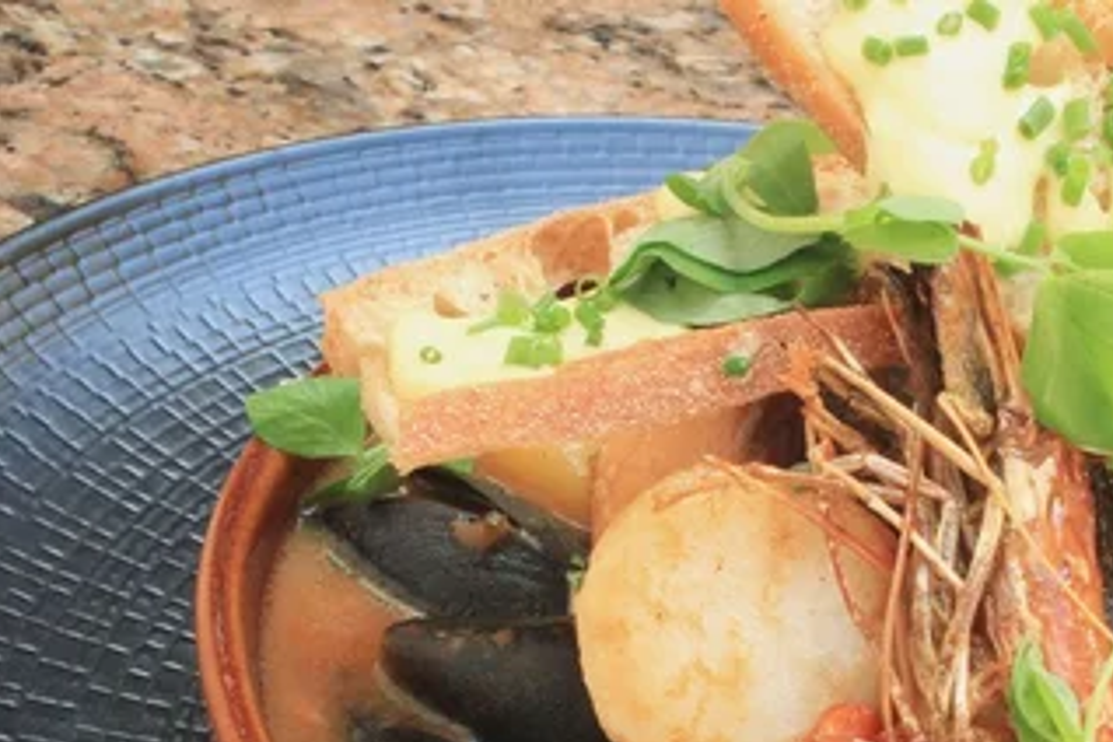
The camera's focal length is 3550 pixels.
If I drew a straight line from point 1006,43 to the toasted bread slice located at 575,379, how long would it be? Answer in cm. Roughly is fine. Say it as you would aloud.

Seven centimetres.

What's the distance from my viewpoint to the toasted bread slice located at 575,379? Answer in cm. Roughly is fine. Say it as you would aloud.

Forty-four centimetres.

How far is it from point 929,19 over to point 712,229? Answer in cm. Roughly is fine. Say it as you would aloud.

Four centimetres.

